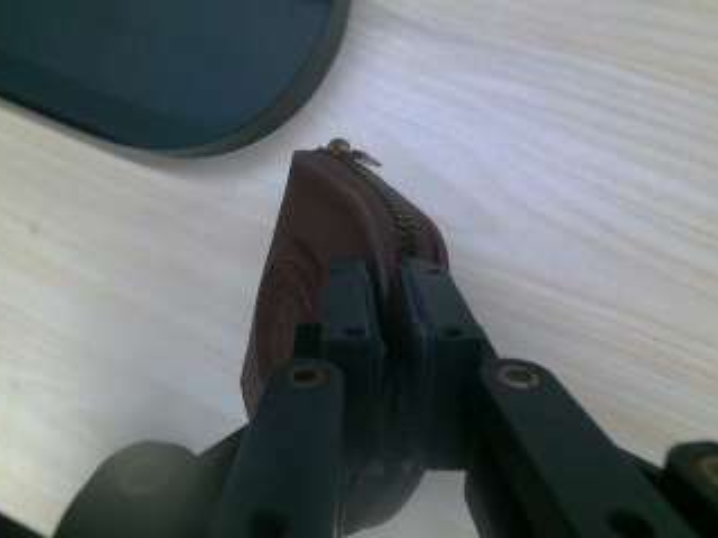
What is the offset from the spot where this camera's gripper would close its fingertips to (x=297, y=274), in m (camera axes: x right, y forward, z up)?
(-0.025, 0.054, 0.004)

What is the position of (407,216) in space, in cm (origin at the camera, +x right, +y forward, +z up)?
(1.5, 15.9, 1.7)

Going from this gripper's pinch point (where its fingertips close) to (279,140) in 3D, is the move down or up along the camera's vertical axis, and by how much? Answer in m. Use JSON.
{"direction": "up", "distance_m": 0.065}

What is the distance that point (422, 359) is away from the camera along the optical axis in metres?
0.081

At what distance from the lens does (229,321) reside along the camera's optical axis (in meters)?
0.230

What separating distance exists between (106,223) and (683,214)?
258 millimetres

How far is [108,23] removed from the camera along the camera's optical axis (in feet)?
0.721

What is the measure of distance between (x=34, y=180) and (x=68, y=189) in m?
0.019

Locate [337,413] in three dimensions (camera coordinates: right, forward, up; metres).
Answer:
(-0.003, 0.063, -0.019)

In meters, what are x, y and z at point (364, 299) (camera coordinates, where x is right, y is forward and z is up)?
(0.001, 0.093, -0.006)

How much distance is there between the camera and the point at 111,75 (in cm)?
22.2

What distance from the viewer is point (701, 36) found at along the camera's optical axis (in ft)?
0.658

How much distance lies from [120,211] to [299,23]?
0.121 meters

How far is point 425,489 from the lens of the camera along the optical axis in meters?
0.229

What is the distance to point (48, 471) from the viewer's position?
9.70 inches

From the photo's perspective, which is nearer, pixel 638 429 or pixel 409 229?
pixel 409 229

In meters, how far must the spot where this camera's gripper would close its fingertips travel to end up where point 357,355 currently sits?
0.035

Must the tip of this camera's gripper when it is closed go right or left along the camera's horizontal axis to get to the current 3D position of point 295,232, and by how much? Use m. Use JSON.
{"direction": "left", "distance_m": 0.026}

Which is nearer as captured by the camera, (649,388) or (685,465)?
(685,465)

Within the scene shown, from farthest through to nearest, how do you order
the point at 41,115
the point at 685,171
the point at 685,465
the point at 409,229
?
the point at 41,115 > the point at 685,171 > the point at 409,229 > the point at 685,465

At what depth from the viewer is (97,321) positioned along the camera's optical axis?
9.29 inches

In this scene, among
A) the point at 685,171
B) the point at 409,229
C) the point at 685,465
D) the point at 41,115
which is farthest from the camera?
the point at 41,115

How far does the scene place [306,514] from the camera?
4.8 centimetres

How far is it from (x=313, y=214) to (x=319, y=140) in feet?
0.213

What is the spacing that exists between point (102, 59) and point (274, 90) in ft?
0.279

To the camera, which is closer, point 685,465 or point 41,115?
point 685,465

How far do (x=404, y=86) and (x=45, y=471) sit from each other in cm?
26.3
